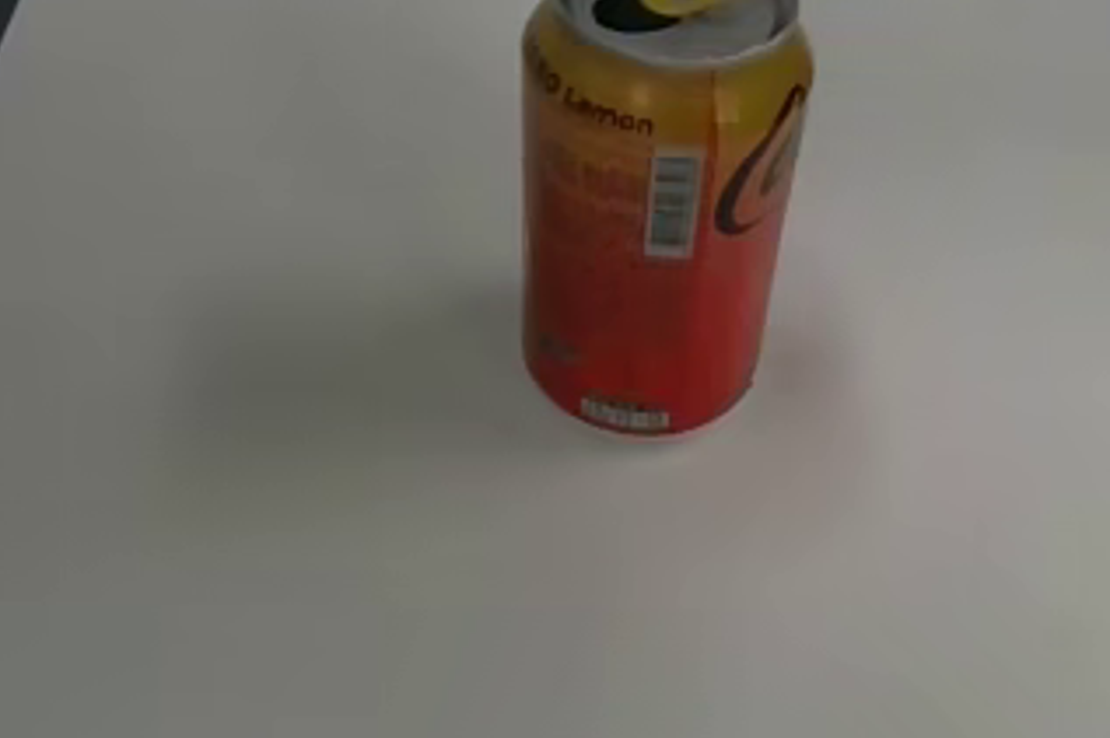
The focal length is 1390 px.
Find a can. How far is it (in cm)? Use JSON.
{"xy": [663, 113], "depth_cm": 28.9}
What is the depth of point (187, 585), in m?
0.32
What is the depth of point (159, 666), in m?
0.30
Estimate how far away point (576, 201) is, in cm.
31.1
